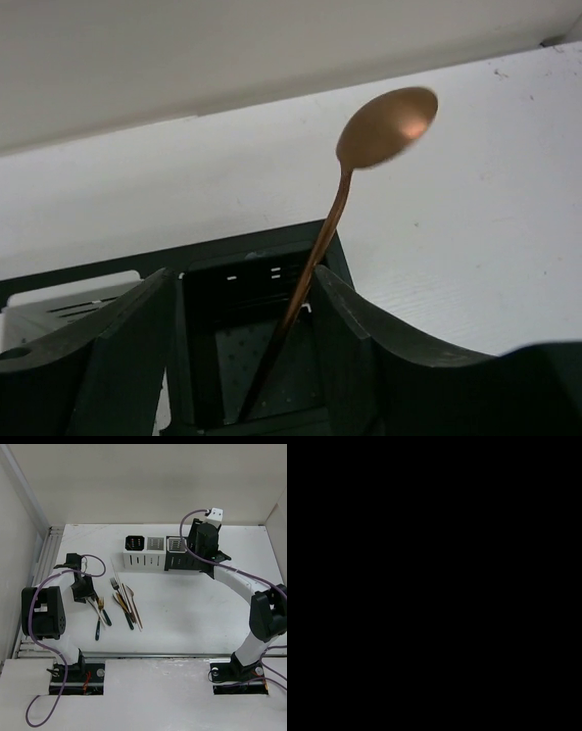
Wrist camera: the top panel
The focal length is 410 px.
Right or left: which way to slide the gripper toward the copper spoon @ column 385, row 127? right
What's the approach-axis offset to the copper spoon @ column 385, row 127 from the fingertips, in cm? 5.1 cm
